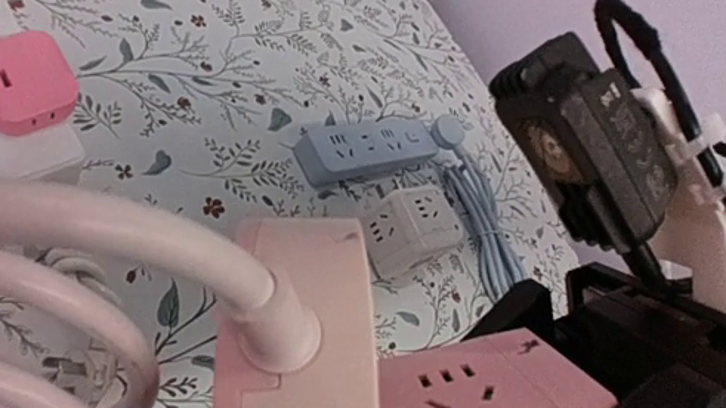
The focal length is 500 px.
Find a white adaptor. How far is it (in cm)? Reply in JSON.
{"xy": [411, 228], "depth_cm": 38.2}
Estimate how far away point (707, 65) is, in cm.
51.9
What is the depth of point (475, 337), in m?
0.154
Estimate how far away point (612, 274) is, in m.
0.152
